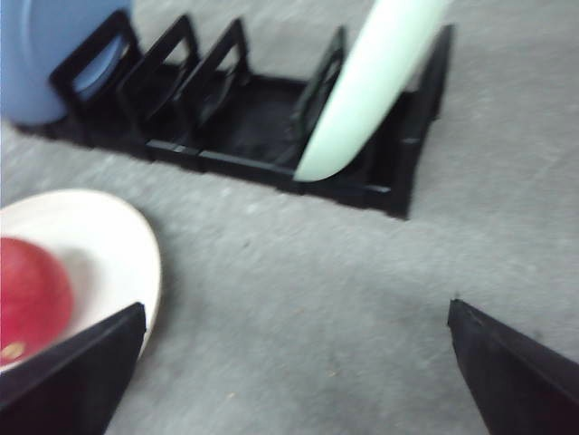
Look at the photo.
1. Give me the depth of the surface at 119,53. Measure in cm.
41.6 centimeters.
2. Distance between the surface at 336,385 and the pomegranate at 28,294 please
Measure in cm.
19.3 centimeters.
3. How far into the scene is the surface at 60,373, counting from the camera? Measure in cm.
8.0 centimeters.
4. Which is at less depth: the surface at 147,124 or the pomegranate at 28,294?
The pomegranate at 28,294.
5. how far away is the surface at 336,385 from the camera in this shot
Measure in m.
0.241 meters.
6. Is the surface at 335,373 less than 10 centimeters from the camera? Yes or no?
No.
